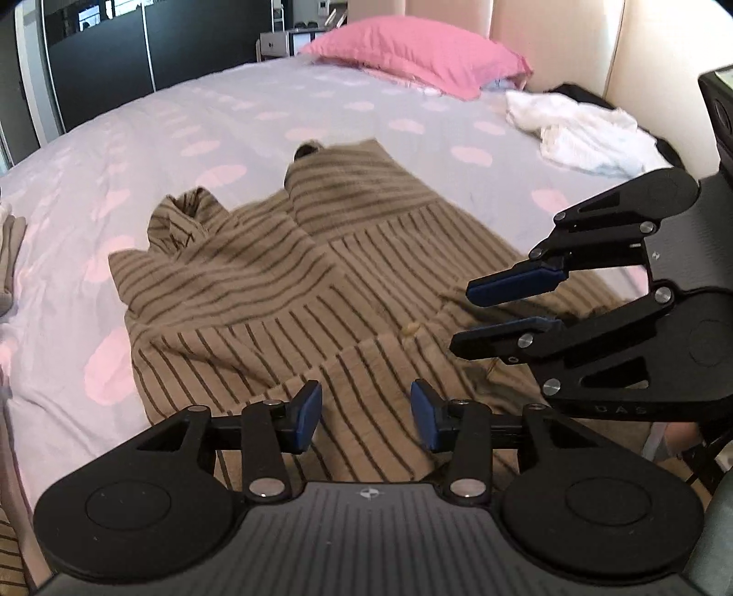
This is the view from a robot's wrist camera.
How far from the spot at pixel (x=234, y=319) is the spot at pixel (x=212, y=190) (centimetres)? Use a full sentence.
From the spot at pixel (x=212, y=190) to the spot at pixel (x=234, y=319) it is 23.6 cm.
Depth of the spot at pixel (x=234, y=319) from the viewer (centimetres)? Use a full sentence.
The depth at the spot at pixel (x=234, y=319) is 19.8 cm.
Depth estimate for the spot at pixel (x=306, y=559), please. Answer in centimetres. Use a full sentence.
The distance between the camera and the spot at pixel (x=306, y=559) comes out to 4.3 cm.
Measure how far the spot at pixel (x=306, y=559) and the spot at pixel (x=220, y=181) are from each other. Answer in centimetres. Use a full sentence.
The distance of the spot at pixel (x=306, y=559) from the spot at pixel (x=220, y=181) is about 41.3 cm.
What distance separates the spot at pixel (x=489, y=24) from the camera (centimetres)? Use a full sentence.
The spot at pixel (x=489, y=24) is at a depth of 75.7 cm.
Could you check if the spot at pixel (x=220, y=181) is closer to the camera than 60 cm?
yes
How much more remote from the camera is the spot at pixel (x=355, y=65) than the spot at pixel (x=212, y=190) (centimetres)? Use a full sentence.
The extra depth of the spot at pixel (x=355, y=65) over the spot at pixel (x=212, y=190) is 47.3 cm.
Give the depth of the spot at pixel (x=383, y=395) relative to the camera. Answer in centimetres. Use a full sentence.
The depth of the spot at pixel (x=383, y=395) is 17.1 cm.
